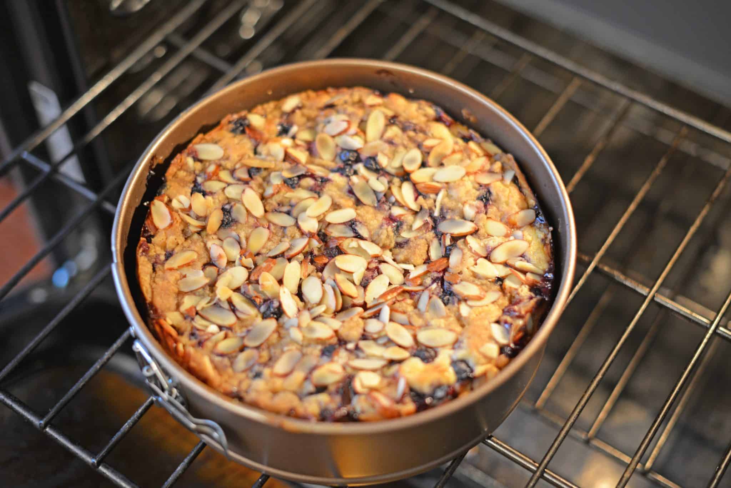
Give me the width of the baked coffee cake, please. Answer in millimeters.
213
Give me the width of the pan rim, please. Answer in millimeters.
216
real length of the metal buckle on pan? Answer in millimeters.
70
